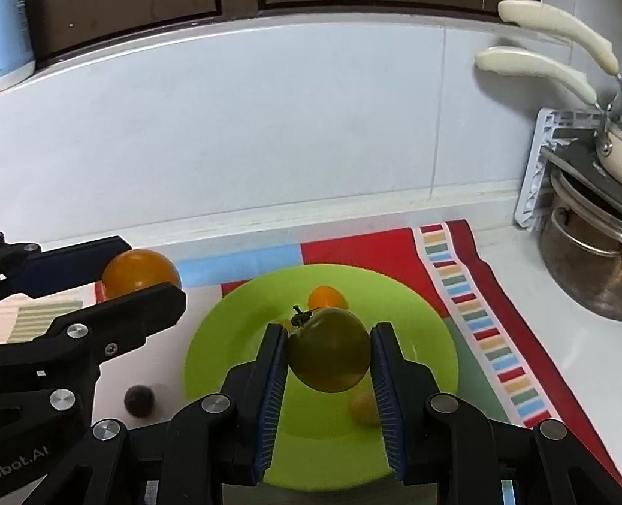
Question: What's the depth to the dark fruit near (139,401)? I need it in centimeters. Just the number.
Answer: 25.3

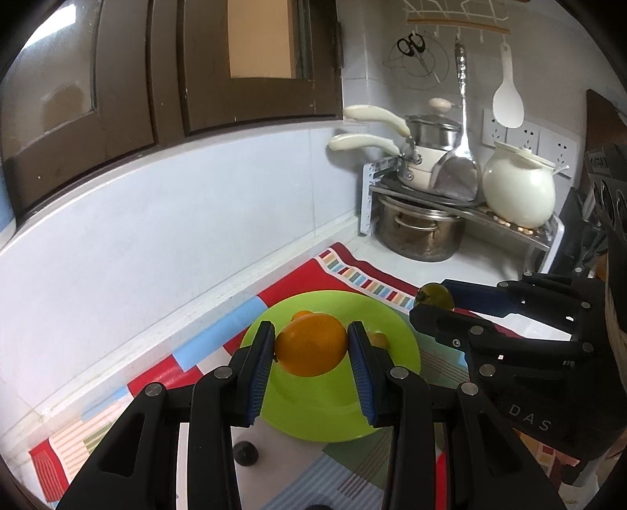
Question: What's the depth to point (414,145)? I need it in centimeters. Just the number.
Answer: 37.6

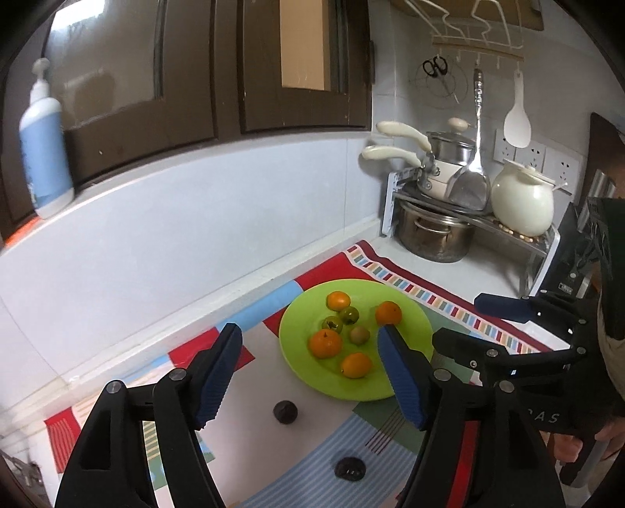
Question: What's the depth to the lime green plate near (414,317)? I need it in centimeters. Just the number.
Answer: 33.8

